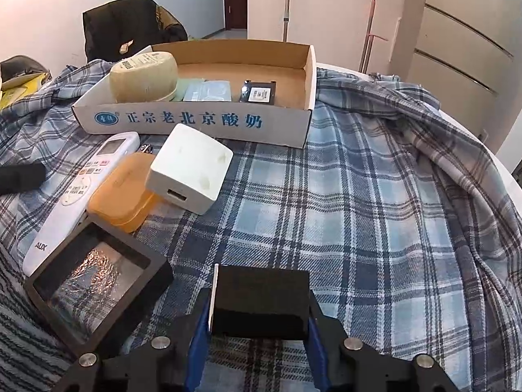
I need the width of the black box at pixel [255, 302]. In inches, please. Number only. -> 1.5
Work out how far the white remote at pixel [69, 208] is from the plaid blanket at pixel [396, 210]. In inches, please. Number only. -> 9.2
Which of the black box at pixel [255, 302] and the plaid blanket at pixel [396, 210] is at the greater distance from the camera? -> plaid blanket
